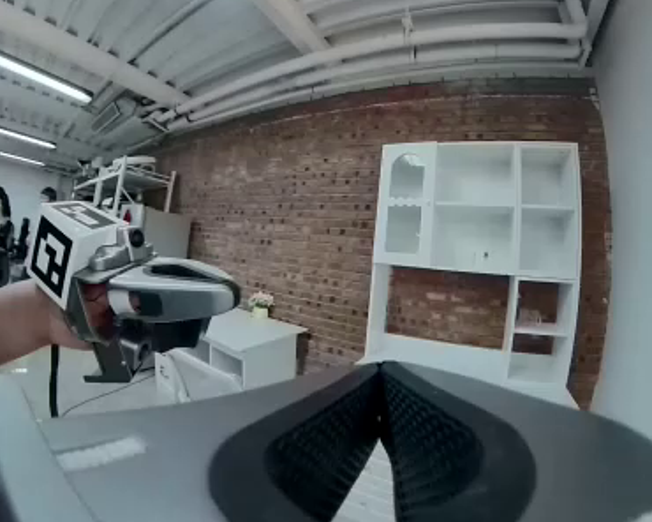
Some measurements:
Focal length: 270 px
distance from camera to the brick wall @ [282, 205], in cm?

218.3 cm

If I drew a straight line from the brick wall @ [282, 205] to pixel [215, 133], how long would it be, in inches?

54.2 in

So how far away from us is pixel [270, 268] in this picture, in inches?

88.3 in

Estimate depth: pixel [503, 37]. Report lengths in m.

0.924 m

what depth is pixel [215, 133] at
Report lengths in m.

2.722 m

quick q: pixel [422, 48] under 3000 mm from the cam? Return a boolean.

true

